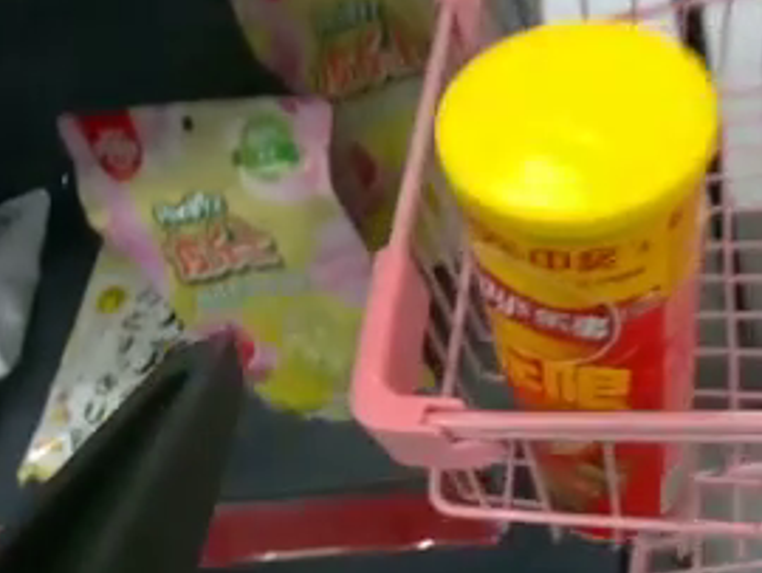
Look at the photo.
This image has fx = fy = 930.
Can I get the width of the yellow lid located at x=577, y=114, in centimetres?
7 centimetres
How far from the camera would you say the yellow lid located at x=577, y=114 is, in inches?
9 inches
